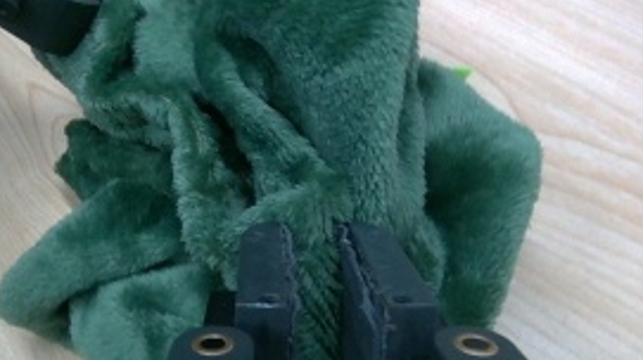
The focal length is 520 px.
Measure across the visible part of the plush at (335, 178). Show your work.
Real span ≈ 13.9 cm
Endpoints: (67, 150), (534, 199)
Span in the image = √((534 - 67)² + (199 - 150)²) = 470 px
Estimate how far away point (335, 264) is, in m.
0.097
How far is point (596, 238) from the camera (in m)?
0.159
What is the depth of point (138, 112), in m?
0.146
